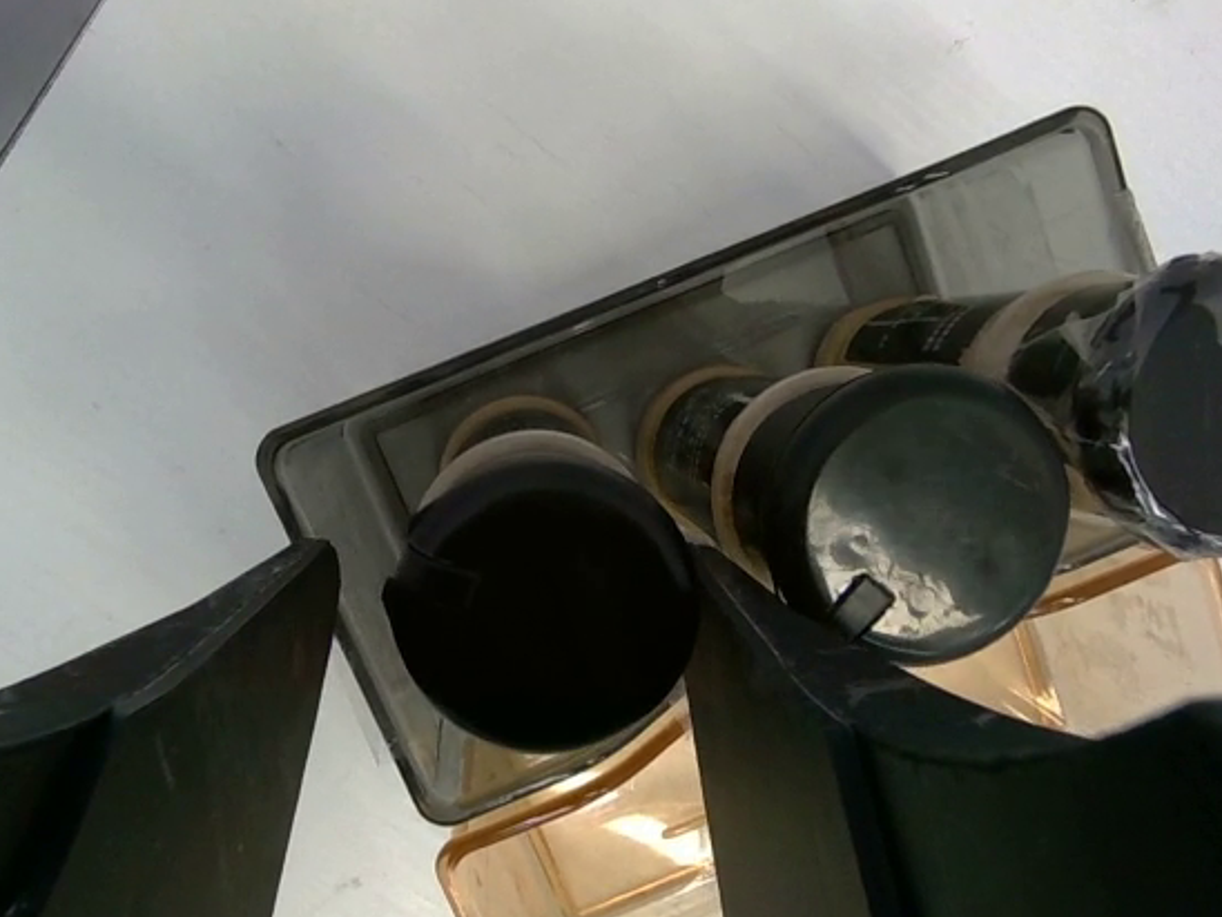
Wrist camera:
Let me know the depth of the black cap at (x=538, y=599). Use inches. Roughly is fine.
4 inches or so.
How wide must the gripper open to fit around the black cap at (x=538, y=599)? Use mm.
Approximately 40 millimeters.
